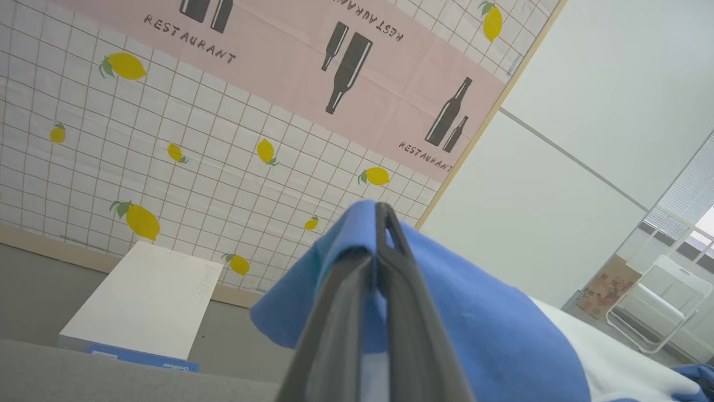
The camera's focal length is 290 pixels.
Between the surface at (625, 171) and the surface at (405, 171), the one that comes first in depth is the surface at (405, 171).
The z-distance from the camera to the surface at (370, 102) is 66 cm.
The surface at (272, 210) is at a depth of 74 cm.
Measured in 3D, the distance from the surface at (405, 171) to the surface at (370, 102) is 20 cm.
The segment joining the surface at (411, 210) and the surface at (485, 41) has a length of 46 cm.
Weighing the surface at (411, 210) against the surface at (498, 33) for camera distance, the nearer is the surface at (498, 33).
